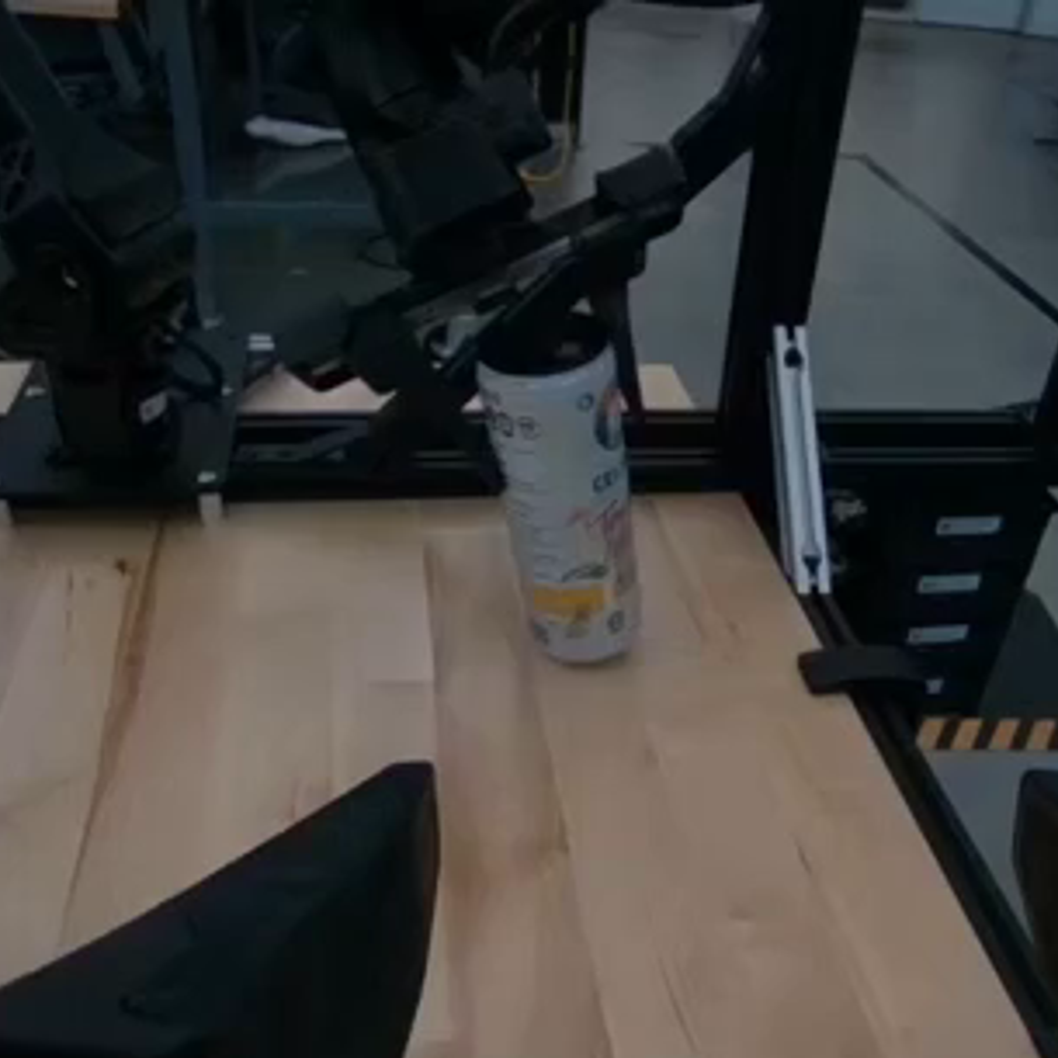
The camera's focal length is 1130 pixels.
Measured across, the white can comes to 5cm.
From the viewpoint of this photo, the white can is 45cm away.
